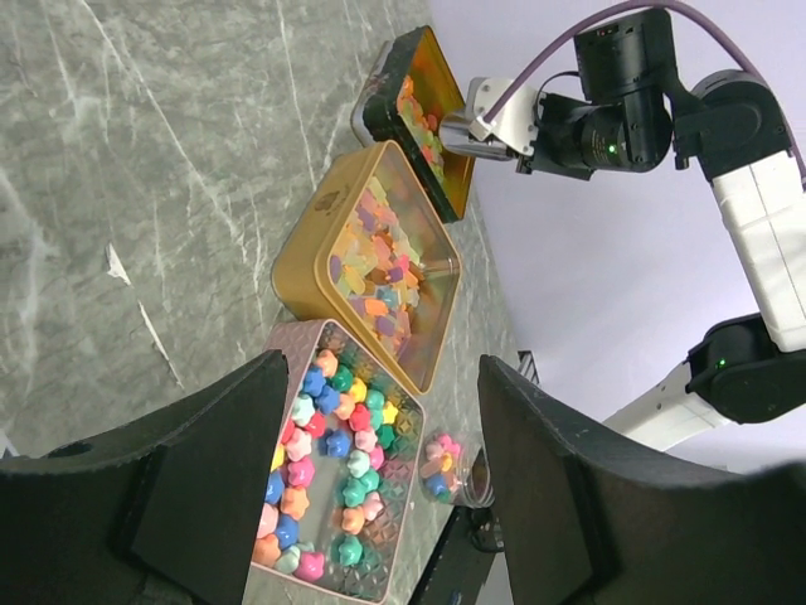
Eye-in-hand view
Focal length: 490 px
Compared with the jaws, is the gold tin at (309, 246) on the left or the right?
left

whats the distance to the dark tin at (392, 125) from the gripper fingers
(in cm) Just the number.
39.2

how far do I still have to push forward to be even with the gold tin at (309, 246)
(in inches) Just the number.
7.8

